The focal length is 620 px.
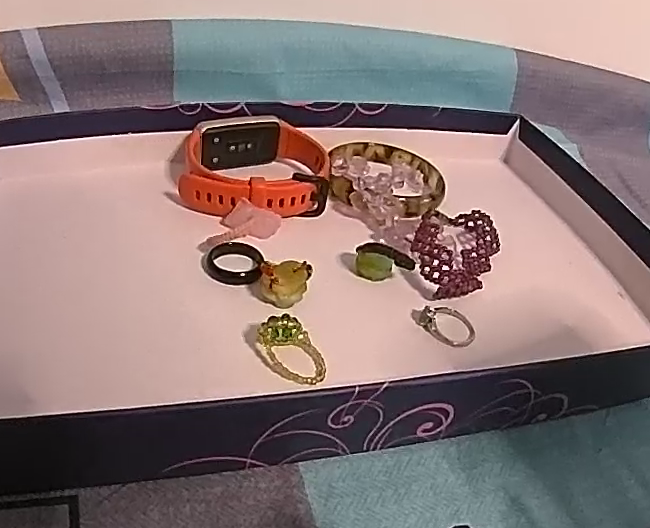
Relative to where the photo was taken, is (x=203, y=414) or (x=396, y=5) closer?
(x=203, y=414)

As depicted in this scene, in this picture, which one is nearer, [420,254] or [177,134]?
[420,254]

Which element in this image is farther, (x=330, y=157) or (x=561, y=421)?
(x=330, y=157)

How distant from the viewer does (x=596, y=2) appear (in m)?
0.450

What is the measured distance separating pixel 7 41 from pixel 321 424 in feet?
1.033

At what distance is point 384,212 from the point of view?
265mm

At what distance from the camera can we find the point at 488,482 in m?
0.175

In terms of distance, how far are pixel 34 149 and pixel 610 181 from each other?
1.129ft

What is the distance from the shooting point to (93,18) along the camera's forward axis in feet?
1.166

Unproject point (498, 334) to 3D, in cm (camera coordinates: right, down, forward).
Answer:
(6.7, 2.5, 23.0)

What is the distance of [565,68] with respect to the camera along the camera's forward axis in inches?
18.18

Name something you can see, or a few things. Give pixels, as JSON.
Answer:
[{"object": "purple bead bracelet", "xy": [454, 251]}, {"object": "black ring", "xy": [235, 262]}, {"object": "brown bangle", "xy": [387, 178]}, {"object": "green-stone gold ring", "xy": [289, 346]}, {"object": "silver ring", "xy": [444, 325]}, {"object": "orange watch", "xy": [251, 173]}]

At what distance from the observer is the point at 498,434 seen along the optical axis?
0.190 meters

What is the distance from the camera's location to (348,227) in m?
0.270

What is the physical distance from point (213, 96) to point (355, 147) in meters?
0.118

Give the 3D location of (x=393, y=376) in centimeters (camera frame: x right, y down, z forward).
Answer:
(2.3, 3.6, 20.2)

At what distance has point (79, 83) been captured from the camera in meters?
0.356

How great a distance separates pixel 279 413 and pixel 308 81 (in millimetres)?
298
